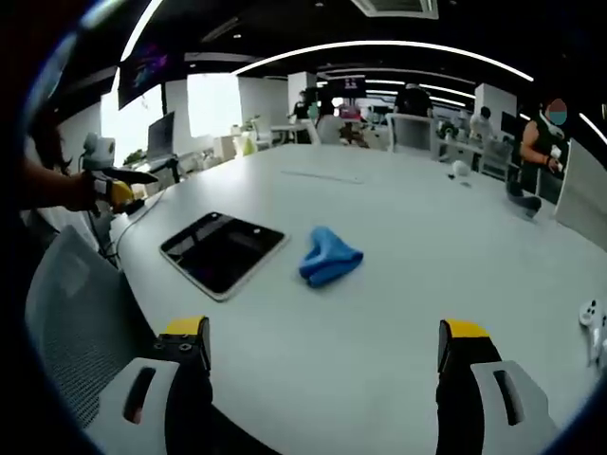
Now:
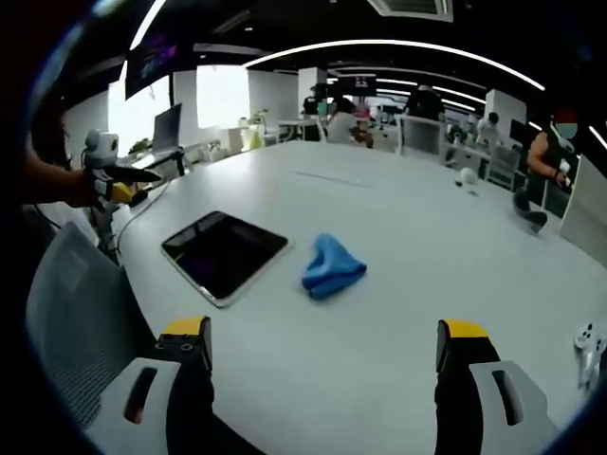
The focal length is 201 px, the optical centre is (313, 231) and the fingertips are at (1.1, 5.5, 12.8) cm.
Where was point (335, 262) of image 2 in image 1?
[332, 251]
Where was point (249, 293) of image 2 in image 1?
[248, 286]
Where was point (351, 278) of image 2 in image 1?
[348, 265]
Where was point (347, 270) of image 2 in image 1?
[344, 258]
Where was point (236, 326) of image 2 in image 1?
[235, 320]
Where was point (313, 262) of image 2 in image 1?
[310, 252]
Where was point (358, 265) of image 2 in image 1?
[355, 253]
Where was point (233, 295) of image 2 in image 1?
[232, 288]
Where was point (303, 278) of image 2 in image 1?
[301, 267]
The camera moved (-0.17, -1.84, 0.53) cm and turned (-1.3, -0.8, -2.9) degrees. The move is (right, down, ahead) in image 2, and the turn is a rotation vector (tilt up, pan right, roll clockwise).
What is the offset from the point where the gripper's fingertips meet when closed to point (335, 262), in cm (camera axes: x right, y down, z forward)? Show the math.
In image 1: (332, 251)
Lens distortion: small
Without the rotation = (332, 251) rotated by (1.3, 0.8, 2.9) degrees = (334, 247)
Shift in y = 247 − 262 = -15 px
Pixels from centre = 247 − 231 = 16 px
Depth = (focal length × move down − pixels from centre × move ahead) ÷ shift = (201 × (-1.84) − 16 × 0.53) ÷ (-15) = (-369.84 − 8.48) ÷ (-15) = -378.32 ÷ (-15) = 25.2 cm
Right of the camera = (x − centre x) × depth ÷ focal length = (335 − 313) × 25.2 ÷ 201 = 2.8 cm
Down from the camera = (y − centre y) × depth ÷ focal length = (262 − 231) × 25.2 ÷ 201 = 3.9 cm
Offset = (right, down, depth) − fingertips = (2.8, 3.9, 25.2) − (1.1, 5.5, 12.8) = (1.7, -1.6, 12.4) cm
Between the fingers? no
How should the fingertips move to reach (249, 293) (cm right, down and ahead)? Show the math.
In image 1: (248, 286)
Lens distortion: too large to triangulate
Depth by eye ≈ 24.2 cm
Right of the camera ≈ -8.3 cm
Down from the camera ≈ 8.0 cm
Offset = (right, down, depth) − fingertips = (-8.3, 8.0, 24.2) − (1.1, 5.5, 12.8) = (-9.4, 2.5, 11.4) cm
Between the fingers? no
